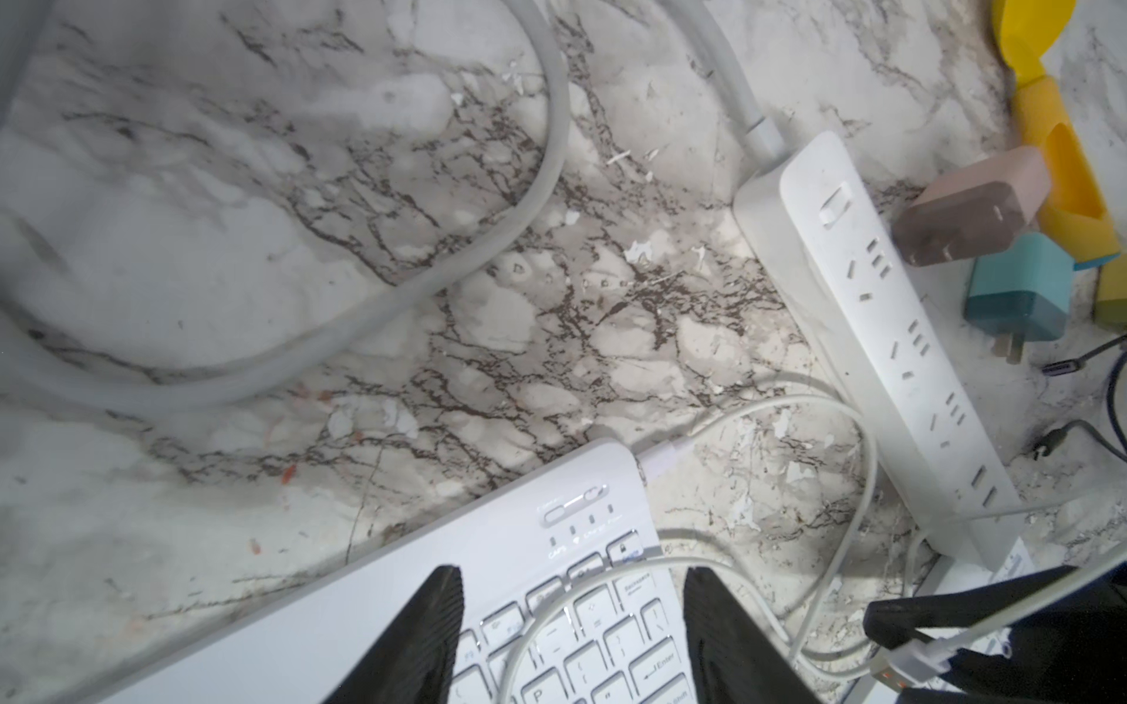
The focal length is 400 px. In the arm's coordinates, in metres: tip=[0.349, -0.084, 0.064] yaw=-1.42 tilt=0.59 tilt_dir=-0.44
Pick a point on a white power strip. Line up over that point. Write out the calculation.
White power strip: at (883, 342)
Going straight down, the gripper lands at: (521, 510)
Gap right in the image ≈ 0.150 m
Gap up in the image ≈ 0.057 m
Image right, in the arm's axes = (cos(yaw), sin(yaw)) = (cos(-1.42), sin(-1.42)) = (0.150, -0.989)
Image up, in the arm's axes = (-sin(yaw), cos(yaw)) = (0.989, 0.150)
Move = gap right × image right + gap up × image up = 0.150 × (0.150, -0.989) + 0.057 × (0.989, 0.150) = (0.079, -0.140) m
Target = tip + move = (0.349, -0.084) + (0.079, -0.140) = (0.428, -0.224) m
Length of the move = √(0.079² + (-0.140)²) = 0.161 m
Already lined up (within 0.02 m)? 0.161 ≥ 0.02, so no
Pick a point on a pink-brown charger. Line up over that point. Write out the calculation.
Pink-brown charger: at (969, 214)
Going straight down, the gripper lands at: (521, 510)
Gap right in the image ≈ 0.193 m
Gap up in the image ≈ 0.110 m
Image right, in the arm's axes = (cos(yaw), sin(yaw)) = (cos(-1.42), sin(-1.42)) = (0.150, -0.989)
Image up, in the arm's axes = (-sin(yaw), cos(yaw)) = (0.989, 0.150)
Move = gap right × image right + gap up × image up = 0.193 × (0.150, -0.989) + 0.110 × (0.989, 0.150) = (0.138, -0.174) m
Target = tip + move = (0.349, -0.084) + (0.138, -0.174) = (0.487, -0.258) m
Length of the move = √(0.138² + (-0.174)²) = 0.222 m
Already lined up (within 0.02 m)? 0.222 ≥ 0.02, so no
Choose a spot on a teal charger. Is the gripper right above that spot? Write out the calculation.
Teal charger: at (1018, 293)
Going straight down, the gripper lands at: (521, 510)
Gap right in the image ≈ 0.255 m
Gap up in the image ≈ 0.083 m
Image right, in the arm's axes = (cos(yaw), sin(yaw)) = (cos(-1.42), sin(-1.42)) = (0.150, -0.989)
Image up, in the arm's axes = (-sin(yaw), cos(yaw)) = (0.989, 0.150)
Move = gap right × image right + gap up × image up = 0.255 × (0.150, -0.989) + 0.083 × (0.989, 0.150) = (0.120, -0.240) m
Target = tip + move = (0.349, -0.084) + (0.120, -0.240) = (0.469, -0.324) m
Length of the move = √(0.120² + (-0.240)²) = 0.268 m
Lined up (within 0.02 m)? 0.268 ≥ 0.02, so no
